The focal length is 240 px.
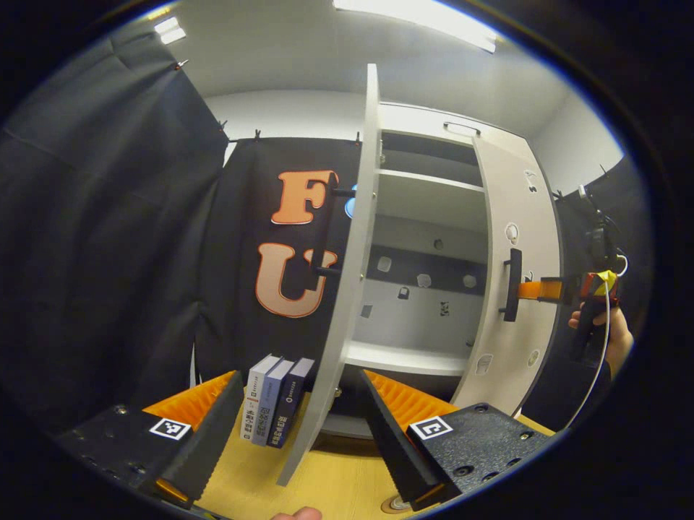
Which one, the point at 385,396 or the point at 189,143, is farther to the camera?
the point at 189,143

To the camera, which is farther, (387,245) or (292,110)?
(292,110)

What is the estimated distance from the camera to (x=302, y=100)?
145.7 centimetres

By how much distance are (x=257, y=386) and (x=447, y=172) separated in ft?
2.708

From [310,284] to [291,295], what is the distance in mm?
92

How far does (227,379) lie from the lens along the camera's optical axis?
11.6 cm

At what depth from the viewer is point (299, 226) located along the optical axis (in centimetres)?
95.4

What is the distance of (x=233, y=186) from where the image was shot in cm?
95.8

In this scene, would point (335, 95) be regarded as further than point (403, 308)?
Yes

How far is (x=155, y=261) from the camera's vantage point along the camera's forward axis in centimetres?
54.8

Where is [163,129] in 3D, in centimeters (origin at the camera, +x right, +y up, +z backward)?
(-56.1, 50.0, -45.4)

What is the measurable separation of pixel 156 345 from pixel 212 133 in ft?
3.438

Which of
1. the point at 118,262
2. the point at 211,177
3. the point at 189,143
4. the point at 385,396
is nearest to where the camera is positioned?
the point at 385,396

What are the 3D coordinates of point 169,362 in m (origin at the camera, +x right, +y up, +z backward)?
(-0.625, -0.439, -0.579)

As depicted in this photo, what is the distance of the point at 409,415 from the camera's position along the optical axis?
3.43 inches

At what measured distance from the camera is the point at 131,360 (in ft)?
1.313

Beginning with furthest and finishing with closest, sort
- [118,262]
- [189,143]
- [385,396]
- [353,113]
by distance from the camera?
[353,113]
[189,143]
[118,262]
[385,396]

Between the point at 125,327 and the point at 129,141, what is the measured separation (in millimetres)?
616

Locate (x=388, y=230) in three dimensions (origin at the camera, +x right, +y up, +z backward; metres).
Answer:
(0.131, 0.102, -0.706)

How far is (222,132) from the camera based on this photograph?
34.44 inches

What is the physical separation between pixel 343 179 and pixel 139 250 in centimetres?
87.6

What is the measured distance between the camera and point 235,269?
927 mm

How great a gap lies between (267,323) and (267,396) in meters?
0.545
